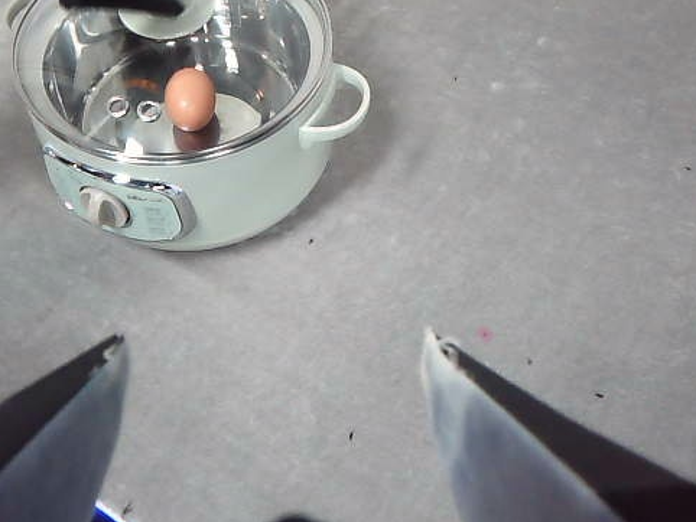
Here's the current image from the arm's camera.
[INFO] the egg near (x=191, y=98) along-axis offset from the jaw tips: 40 centimeters
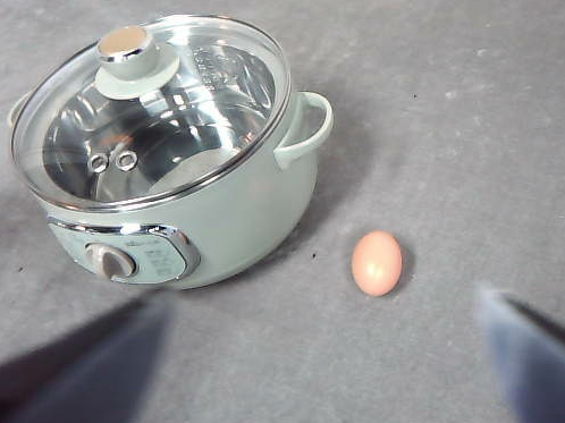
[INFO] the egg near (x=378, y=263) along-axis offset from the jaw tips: 26 centimeters
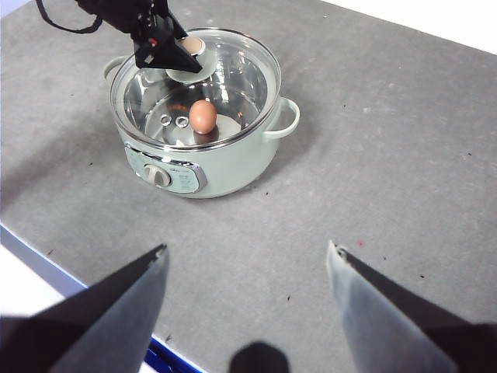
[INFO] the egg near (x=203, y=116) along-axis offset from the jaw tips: 40 centimeters
